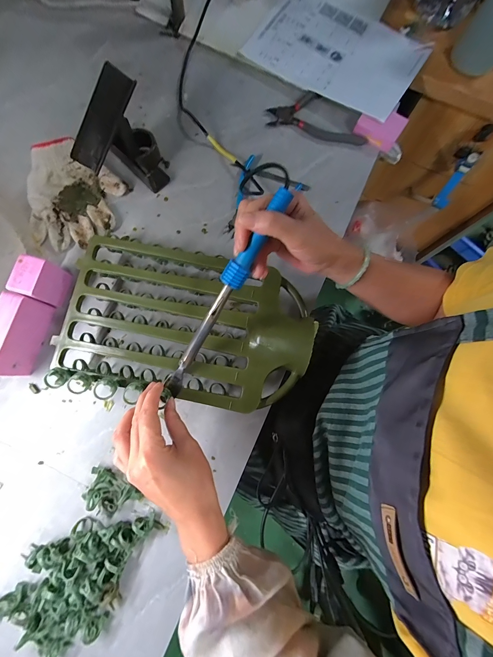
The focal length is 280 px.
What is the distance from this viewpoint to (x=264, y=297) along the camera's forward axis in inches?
14.95

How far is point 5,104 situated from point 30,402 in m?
0.566

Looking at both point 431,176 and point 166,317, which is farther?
point 431,176

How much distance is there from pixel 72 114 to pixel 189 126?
22.1 centimetres

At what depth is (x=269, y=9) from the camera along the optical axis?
1.820 feet

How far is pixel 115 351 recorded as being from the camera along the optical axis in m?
0.369

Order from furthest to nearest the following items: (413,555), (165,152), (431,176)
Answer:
(431,176) → (165,152) → (413,555)

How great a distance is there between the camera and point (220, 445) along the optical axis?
1.313 ft

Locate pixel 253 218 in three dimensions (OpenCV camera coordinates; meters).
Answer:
(0.007, -0.105, 0.264)

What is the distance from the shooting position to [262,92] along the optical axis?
1.758 feet

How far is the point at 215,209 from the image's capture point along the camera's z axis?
47.1cm

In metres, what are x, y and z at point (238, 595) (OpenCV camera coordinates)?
(-0.007, 0.229, 0.237)

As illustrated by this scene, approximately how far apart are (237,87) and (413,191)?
1.737ft

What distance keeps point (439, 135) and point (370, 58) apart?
0.699ft

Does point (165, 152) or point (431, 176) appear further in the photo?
point (431, 176)

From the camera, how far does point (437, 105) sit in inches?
21.81

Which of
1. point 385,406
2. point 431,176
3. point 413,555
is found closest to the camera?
point 413,555

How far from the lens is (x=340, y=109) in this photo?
0.498 meters

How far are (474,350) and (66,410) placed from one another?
1.631 feet

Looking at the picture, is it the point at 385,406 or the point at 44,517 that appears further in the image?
the point at 44,517

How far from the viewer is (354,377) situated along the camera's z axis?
0.384m

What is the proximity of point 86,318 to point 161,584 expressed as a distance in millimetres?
371

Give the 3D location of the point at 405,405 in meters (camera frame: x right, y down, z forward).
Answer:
(0.143, 0.069, 0.249)
